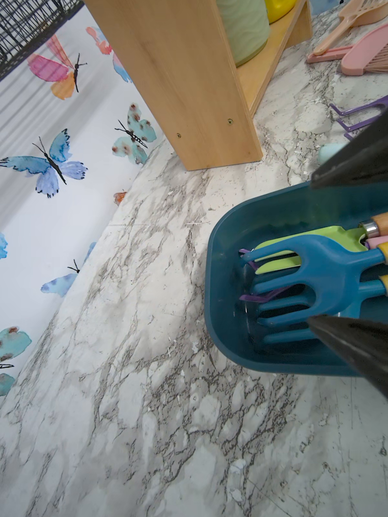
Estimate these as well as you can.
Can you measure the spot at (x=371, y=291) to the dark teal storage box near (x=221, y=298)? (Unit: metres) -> ~0.114 m
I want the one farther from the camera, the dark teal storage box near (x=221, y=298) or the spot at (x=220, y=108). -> the spot at (x=220, y=108)
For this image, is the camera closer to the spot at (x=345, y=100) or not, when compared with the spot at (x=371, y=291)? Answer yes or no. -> no
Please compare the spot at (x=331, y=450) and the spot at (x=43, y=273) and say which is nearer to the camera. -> the spot at (x=331, y=450)
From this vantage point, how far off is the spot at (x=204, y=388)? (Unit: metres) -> ~0.229 m
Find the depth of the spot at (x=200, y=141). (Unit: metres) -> ~0.367 m
